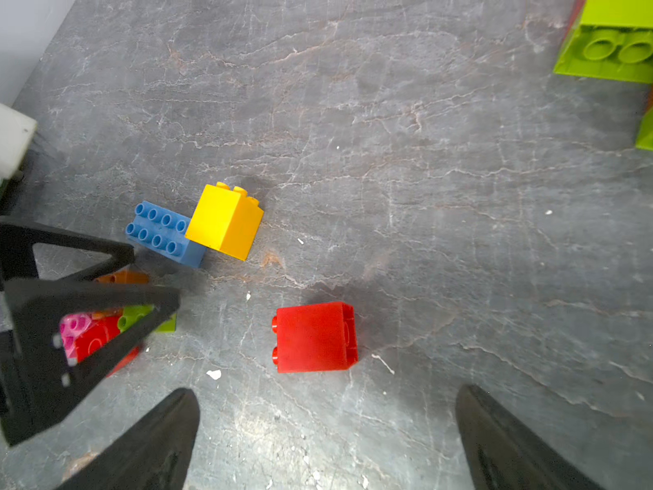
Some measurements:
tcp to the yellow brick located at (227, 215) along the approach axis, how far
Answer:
Roughly 0.107 metres.
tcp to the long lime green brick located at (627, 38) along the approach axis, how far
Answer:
Roughly 0.116 metres.
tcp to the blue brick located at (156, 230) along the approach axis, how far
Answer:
Roughly 0.132 metres.
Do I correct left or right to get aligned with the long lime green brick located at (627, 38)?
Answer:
Right.
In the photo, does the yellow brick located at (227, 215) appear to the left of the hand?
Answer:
yes
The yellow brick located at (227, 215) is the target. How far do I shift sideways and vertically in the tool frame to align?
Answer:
The alignment correction needed for the yellow brick located at (227, 215) in the tool frame is 0.067 metres left and 0.023 metres up.
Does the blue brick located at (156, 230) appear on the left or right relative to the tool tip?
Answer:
The blue brick located at (156, 230)? left.
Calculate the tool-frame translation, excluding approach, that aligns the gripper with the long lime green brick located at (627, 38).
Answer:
Move the gripper 0.160 metres right and 0.114 metres up.
